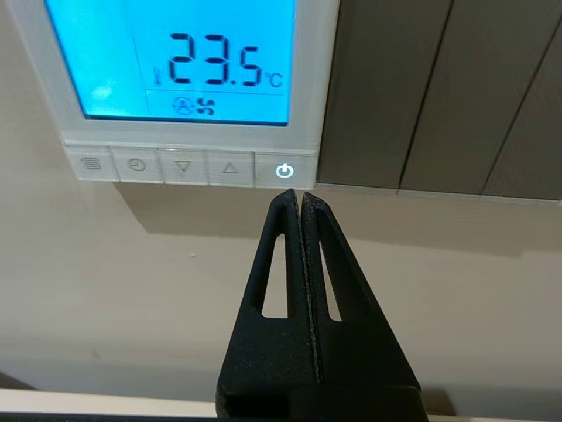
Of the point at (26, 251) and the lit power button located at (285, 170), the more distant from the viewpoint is the point at (26, 251).
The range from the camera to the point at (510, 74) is 11 cm.
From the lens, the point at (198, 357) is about 27 cm away.
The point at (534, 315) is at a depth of 22 cm.
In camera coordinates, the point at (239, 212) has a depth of 17 cm.
